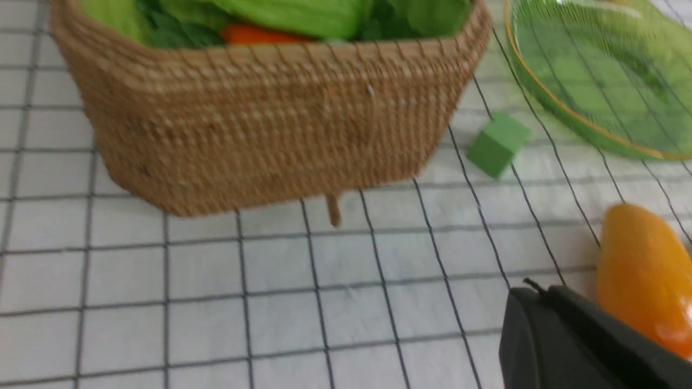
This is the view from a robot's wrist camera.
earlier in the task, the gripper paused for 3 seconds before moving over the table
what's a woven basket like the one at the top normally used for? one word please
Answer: storage
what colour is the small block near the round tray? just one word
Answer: green
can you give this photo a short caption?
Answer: basket and fruit on a grid-lined surface
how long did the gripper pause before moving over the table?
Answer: it paused for 3 seconds.
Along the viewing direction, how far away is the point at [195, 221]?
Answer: 35.8 centimetres
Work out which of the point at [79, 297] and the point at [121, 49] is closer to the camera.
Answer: the point at [121, 49]
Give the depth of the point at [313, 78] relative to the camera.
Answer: 28.4 centimetres
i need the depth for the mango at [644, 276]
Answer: 33.9 centimetres
